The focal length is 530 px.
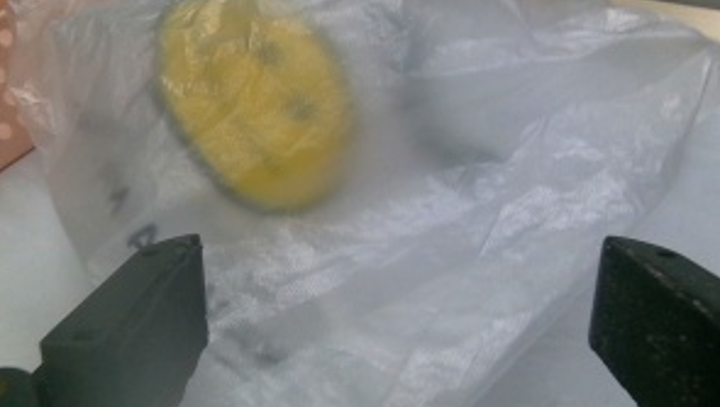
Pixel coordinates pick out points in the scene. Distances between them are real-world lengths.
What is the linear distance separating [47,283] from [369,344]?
17.0 cm

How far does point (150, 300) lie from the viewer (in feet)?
0.242

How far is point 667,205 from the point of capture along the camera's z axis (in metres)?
0.258

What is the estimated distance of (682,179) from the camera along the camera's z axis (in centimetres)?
26.9

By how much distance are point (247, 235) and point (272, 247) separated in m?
0.013

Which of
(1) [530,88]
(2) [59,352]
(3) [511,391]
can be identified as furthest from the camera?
(1) [530,88]

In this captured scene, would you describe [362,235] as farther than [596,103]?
No

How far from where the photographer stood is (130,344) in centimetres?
6.7

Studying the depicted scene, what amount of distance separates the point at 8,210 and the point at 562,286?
30.0 centimetres

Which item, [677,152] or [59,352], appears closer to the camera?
[59,352]

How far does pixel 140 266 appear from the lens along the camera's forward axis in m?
0.083

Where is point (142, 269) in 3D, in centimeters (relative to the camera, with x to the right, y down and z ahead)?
(-3.4, 1.0, 8.2)

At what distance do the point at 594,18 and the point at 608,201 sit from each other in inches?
5.16

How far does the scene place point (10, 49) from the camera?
0.299 m

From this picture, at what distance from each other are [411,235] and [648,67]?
0.577ft

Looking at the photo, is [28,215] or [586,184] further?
[28,215]

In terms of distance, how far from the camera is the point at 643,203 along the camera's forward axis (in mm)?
248

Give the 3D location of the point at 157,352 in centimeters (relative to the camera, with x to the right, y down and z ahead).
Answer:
(-2.9, 2.1, 7.5)

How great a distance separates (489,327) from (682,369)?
137mm

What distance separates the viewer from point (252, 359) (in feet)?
0.704

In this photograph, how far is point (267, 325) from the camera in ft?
0.730

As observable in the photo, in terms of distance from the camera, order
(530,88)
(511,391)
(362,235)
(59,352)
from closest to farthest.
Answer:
(59,352) < (511,391) < (362,235) < (530,88)

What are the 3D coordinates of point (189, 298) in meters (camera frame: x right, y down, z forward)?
(-0.028, 0.016, 0.087)
